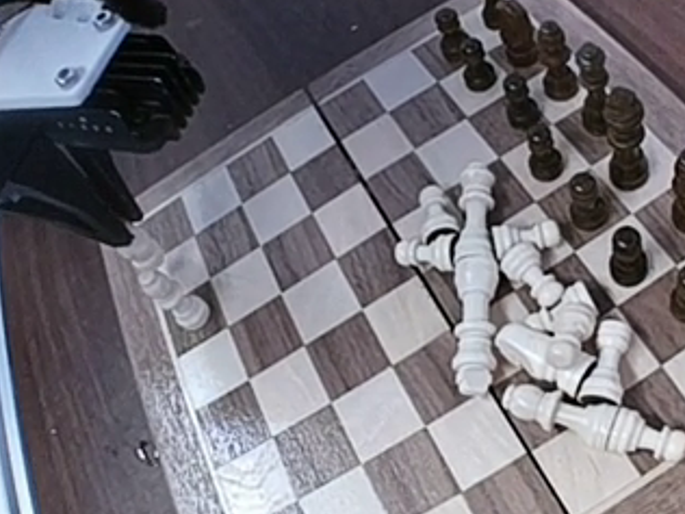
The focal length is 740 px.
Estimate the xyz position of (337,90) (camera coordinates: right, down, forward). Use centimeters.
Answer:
(-0.3, -8.9, 38.6)

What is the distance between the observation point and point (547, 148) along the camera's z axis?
29.8 cm

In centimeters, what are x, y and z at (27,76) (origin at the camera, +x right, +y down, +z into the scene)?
(-10.5, -5.8, 22.3)

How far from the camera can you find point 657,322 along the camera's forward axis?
263mm

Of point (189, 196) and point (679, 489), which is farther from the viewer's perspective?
point (189, 196)

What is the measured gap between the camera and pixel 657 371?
25.4cm

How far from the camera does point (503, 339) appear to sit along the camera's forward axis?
0.269m

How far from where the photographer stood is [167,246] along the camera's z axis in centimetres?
37.8

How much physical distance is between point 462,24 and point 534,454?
23.1 cm

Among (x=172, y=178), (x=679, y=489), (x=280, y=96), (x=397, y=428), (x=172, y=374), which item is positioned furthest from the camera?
(x=280, y=96)

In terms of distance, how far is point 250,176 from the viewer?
37.9 centimetres

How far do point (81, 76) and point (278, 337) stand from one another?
15.3cm

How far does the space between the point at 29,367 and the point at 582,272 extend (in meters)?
0.315

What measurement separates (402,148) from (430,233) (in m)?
0.063

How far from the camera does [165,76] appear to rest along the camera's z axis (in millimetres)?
220

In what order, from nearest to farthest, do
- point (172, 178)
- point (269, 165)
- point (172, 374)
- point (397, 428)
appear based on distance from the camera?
point (397, 428) → point (172, 374) → point (269, 165) → point (172, 178)

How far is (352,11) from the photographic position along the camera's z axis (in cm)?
45.4

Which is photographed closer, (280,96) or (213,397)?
(213,397)

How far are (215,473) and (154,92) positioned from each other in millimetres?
167

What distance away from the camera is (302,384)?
310 mm

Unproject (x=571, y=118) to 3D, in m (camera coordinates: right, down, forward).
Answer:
(0.105, -0.063, 0.323)

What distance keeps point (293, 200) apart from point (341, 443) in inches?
4.97

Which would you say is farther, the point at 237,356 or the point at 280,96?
the point at 280,96
